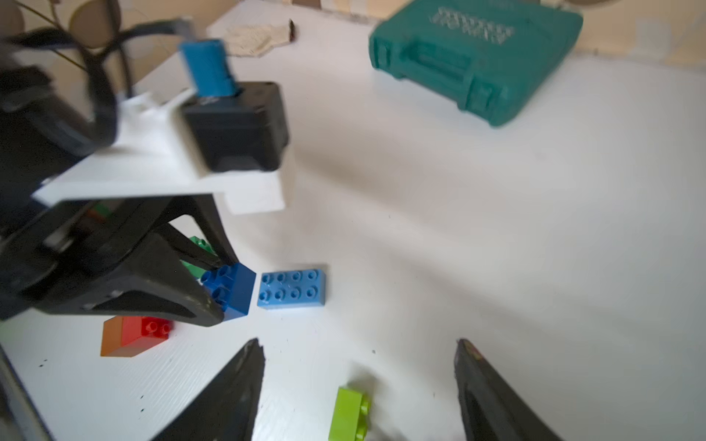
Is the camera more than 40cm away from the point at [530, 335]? No
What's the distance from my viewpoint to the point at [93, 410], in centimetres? 23.5cm
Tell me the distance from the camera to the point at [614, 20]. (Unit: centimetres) 35.6cm
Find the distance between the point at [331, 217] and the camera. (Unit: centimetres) 30.0cm
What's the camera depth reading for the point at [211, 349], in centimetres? 24.7cm
